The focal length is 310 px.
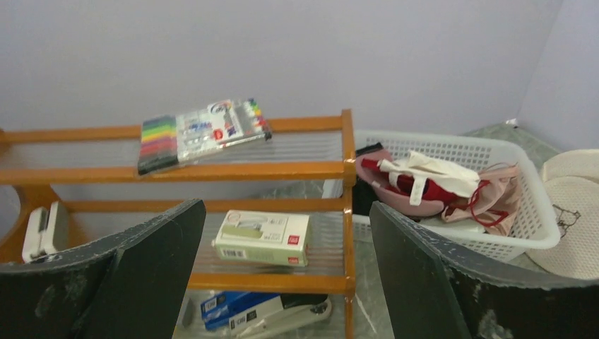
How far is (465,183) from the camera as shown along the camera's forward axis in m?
0.525

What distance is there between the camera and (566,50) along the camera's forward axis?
2.258 ft

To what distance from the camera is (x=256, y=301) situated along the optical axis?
46.3cm

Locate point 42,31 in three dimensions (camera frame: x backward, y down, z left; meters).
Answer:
(-0.435, -0.202, 0.370)

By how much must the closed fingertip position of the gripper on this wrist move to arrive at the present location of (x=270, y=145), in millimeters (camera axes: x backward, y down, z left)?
(-190, -47, 26)

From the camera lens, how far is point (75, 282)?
0.065 metres

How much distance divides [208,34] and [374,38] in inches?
12.26

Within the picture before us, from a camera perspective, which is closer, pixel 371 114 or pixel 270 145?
pixel 270 145

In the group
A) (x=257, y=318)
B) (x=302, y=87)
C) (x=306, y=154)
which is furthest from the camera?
(x=302, y=87)

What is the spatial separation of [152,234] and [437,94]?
2.474ft

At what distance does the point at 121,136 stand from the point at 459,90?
2.368ft

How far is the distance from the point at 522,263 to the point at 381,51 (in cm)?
46.1

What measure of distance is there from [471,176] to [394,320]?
20.25 inches

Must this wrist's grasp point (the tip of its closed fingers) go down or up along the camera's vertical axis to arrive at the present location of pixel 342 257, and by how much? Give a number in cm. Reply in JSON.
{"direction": "down", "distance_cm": 9.0}

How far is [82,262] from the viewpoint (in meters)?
0.074

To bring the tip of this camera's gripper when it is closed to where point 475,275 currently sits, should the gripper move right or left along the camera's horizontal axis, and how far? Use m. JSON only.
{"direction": "right", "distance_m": 0.044}

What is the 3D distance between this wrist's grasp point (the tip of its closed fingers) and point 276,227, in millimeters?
235

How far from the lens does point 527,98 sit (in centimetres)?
80.8

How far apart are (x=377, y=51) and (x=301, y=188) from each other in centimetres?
33.3

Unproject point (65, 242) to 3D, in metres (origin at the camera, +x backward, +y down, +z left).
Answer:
(-0.434, 0.103, 0.336)

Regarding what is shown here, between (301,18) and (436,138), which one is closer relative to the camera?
(301,18)

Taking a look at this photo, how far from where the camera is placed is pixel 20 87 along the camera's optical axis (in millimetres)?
464

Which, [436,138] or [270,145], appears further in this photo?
[436,138]

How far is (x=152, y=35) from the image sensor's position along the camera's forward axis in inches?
18.85

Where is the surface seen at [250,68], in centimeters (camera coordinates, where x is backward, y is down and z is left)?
(-55.6, -18.7, 8.8)

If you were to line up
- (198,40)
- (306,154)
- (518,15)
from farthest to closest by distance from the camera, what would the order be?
1. (518,15)
2. (198,40)
3. (306,154)

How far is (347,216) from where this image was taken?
38.5 cm
